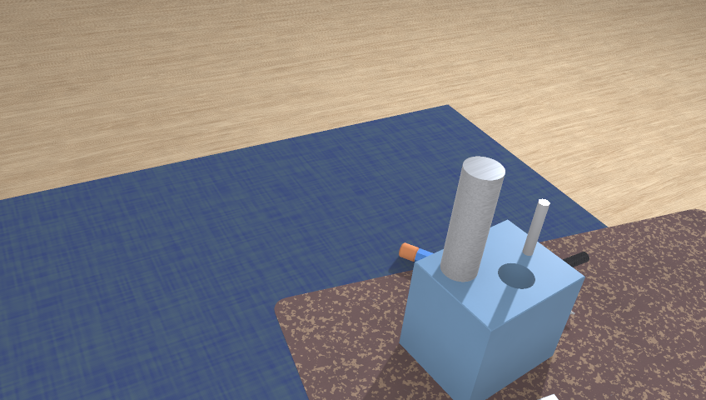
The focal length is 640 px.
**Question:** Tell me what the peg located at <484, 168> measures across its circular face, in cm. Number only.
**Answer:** 2

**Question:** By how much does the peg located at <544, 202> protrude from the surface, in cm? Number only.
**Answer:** 4

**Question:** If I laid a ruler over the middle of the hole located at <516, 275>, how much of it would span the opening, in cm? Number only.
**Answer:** 2

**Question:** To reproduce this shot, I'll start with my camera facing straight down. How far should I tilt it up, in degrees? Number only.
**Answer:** 53

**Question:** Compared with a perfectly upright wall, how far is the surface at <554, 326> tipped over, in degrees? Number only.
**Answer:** 0

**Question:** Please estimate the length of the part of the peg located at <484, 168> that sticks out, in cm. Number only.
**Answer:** 7

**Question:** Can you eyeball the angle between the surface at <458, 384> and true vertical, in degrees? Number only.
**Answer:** 0

